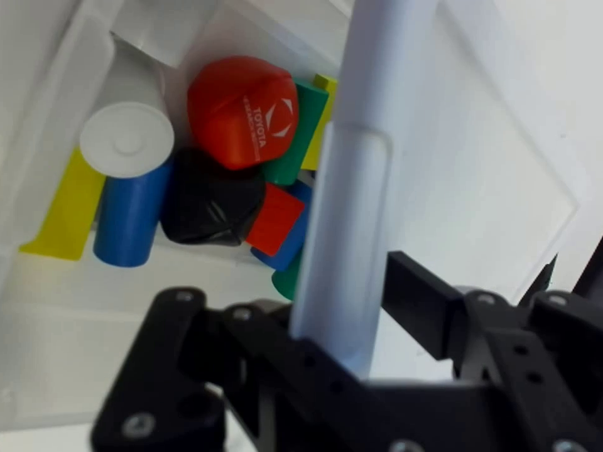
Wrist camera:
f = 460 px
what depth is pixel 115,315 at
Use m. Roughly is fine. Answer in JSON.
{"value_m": 0.30}

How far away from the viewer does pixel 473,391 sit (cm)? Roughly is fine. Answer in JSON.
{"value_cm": 9}

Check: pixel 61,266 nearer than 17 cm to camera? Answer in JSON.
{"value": false}

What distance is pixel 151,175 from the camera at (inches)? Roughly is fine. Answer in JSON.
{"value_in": 9}

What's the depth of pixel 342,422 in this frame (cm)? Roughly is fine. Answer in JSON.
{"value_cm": 8}

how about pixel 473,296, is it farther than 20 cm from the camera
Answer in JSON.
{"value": false}

